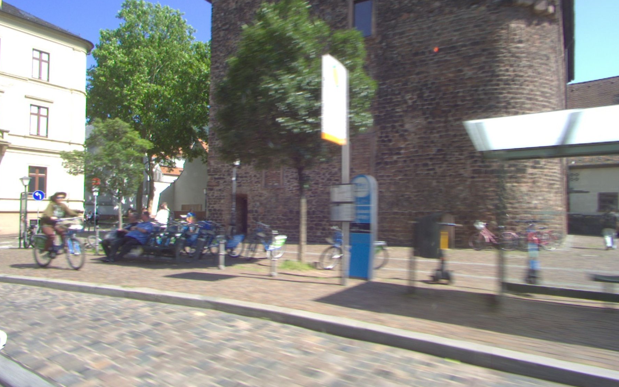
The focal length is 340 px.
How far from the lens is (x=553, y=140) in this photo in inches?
201

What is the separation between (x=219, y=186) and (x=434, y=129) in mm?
12158

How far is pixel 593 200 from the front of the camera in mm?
24180

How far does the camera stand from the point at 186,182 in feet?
180

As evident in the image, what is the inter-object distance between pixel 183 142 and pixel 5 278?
3551 centimetres

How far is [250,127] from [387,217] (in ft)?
31.1

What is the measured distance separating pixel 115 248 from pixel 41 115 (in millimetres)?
21877

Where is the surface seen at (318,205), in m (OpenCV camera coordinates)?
(0.47, 0.61, 17.16)

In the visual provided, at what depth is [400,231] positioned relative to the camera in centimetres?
1531

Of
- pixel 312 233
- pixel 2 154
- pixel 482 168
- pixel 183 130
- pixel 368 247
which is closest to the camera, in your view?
pixel 368 247

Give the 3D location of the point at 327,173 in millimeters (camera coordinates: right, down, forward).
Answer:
(879, -970, 17121)

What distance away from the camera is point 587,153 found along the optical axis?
5044 mm

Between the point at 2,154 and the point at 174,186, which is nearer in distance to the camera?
the point at 2,154

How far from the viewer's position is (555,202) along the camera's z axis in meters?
14.4

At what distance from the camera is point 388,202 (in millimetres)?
15655

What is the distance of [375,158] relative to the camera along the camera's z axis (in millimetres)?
16059

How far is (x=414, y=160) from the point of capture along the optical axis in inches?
598

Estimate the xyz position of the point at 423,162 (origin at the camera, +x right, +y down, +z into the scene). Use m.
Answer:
(5.02, -1.33, 15.11)

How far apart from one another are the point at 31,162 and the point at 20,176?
1.09m

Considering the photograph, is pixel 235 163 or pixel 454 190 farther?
pixel 454 190

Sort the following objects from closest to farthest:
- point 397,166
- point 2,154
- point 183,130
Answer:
point 397,166 < point 2,154 < point 183,130

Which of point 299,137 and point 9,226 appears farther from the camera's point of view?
point 9,226

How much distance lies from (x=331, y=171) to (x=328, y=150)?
796 centimetres
